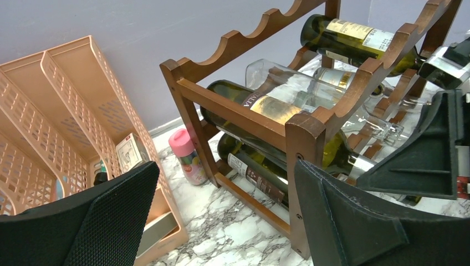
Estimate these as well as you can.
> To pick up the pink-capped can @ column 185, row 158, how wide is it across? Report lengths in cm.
About 3.5 centimeters.
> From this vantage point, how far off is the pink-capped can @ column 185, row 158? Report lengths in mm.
438 millimeters, roughly.
